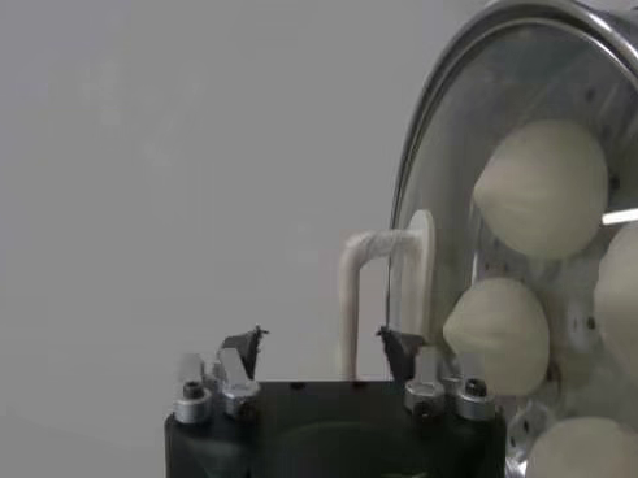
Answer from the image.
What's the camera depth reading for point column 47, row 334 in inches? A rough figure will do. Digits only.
20
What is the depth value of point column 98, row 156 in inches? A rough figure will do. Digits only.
22
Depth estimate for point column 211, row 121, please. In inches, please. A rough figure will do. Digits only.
23
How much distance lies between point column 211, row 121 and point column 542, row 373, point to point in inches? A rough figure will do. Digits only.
20
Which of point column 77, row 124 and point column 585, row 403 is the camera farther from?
point column 77, row 124
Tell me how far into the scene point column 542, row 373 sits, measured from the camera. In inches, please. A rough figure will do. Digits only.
11
